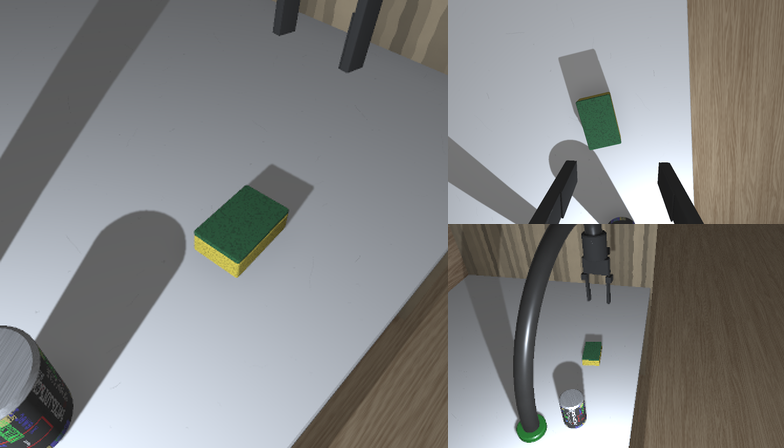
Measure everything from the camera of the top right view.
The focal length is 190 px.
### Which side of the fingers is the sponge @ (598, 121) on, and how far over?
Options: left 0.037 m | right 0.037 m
left 0.037 m

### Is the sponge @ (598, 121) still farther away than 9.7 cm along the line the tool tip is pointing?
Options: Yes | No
Yes

